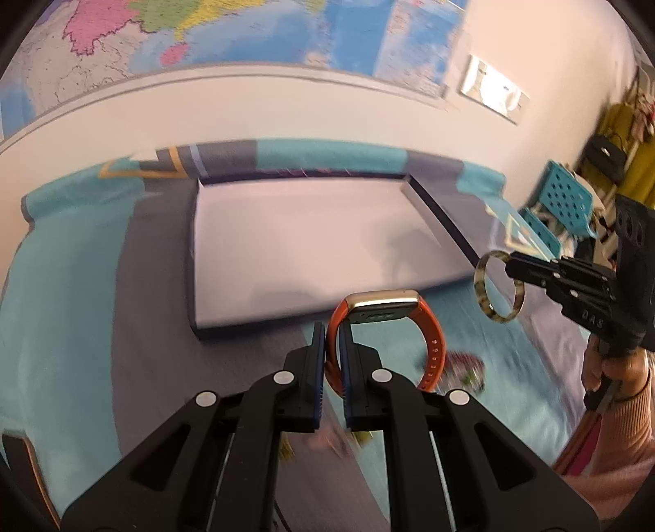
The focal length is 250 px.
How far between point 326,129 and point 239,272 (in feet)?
0.839

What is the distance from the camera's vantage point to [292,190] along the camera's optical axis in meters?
0.300

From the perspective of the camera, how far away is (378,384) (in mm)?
70

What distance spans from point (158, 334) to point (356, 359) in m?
0.165

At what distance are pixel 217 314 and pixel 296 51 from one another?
31.9 centimetres

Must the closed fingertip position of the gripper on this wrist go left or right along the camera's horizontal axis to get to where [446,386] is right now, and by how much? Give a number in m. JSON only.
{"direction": "right", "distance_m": 0.099}

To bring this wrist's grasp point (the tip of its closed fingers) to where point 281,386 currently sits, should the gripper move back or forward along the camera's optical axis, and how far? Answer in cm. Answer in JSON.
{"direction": "back", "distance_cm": 6.1}

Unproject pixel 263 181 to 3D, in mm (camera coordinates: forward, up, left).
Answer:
(285, 99, 80)

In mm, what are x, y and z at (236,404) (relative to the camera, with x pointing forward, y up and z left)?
(67, -45, 30)

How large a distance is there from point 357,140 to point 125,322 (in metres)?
0.394

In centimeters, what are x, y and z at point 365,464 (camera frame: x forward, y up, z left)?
(13.3, -14.0, -2.5)

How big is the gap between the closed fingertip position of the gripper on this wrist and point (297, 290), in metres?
0.093

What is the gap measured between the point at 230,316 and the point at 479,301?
195 millimetres

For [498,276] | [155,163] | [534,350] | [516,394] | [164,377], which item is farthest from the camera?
[498,276]

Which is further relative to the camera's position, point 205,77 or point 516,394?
point 205,77

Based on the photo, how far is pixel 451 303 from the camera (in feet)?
0.809

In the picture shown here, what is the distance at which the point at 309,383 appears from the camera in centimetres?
7.5

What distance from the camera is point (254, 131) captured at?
0.306 metres

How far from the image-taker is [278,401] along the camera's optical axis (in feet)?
0.217

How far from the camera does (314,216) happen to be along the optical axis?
0.932 feet

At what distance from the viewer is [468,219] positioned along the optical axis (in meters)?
0.369

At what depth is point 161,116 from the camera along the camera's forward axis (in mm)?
232

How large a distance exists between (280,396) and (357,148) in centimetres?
37.6

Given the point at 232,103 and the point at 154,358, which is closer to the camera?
the point at 154,358

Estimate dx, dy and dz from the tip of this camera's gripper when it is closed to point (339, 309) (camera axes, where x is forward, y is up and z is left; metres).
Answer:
(-0.012, 0.013, -0.005)

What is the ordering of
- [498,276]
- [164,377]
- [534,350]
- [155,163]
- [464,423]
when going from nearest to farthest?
[464,423], [164,377], [534,350], [155,163], [498,276]

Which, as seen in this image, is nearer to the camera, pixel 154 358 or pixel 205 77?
pixel 154 358
